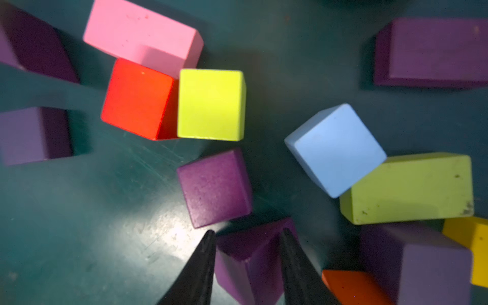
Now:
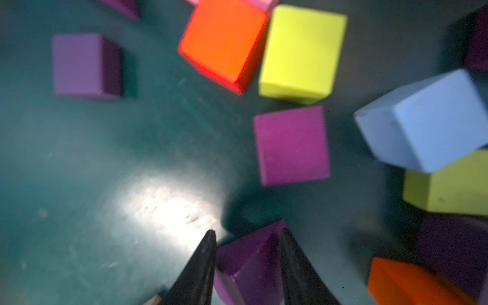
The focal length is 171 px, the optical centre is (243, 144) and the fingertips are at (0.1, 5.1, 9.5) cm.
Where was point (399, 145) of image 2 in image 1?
[310, 174]
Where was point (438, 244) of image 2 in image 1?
[371, 252]
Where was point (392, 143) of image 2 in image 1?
[308, 171]
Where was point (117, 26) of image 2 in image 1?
[60, 90]
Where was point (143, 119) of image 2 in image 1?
[95, 171]
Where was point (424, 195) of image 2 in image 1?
[351, 210]
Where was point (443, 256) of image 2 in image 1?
[374, 261]
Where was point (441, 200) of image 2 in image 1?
[364, 213]
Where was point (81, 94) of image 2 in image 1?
[30, 161]
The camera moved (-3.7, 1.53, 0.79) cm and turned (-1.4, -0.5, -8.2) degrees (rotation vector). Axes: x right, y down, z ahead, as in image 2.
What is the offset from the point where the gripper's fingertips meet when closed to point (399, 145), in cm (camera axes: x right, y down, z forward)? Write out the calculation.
Same point in image 1: (310, 174)
Lens distortion: small
Without the rotation = (310, 174) rotated by (1.4, 0.5, 8.2) degrees = (307, 179)
Parallax in x = 307 - 399 = -92 px
Pixels from centre = 307 - 243 = 64 px
Depth = (focal length × move right - pixels from centre × move ahead) / parallax = (171 × (-3.7) - 64 × 0.79) / (-92) = (-632.7 - 50.56) / (-92) = -683.26 / (-92) = 7.4 cm
Right of the camera = (x - centre x) × depth / focal length = (399 - 243) × 7.4 / 171 = 6.8 cm
Down from the camera = (y - centre y) × depth / focal length = (145 - 144) × 7.4 / 171 = 0.0 cm
Offset = (right, down, depth) - fingertips = (6.8, 0.0, 7.4) - (0.1, 5.1, 9.5) = (6.7, -5.1, -2.1) cm
Is that point where the fingertips would close? no
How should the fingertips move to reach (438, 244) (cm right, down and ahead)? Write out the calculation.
Same point in image 1: (371, 252)
Lens distortion: small
Without the rotation = (371, 252) rotated by (1.4, 0.5, 8.2) degrees = (355, 264)
Parallax in x = 355 - 438 = -83 px
Pixels from centre = 355 - 243 = 112 px
Depth = (focal length × move right - pixels from centre × move ahead) / parallax = (171 × (-3.7) - 112 × 0.79) / (-83) = (-632.7 - 88.48) / (-83) = -721.18 / (-83) = 8.7 cm
Right of the camera ≈ 9.9 cm
Down from the camera ≈ 4.8 cm
Offset = (right, down, depth) - fingertips = (9.9, 4.8, 8.7) - (0.1, 5.1, 9.5) = (9.8, -0.3, -0.8) cm
Is that point where the fingertips would close? no
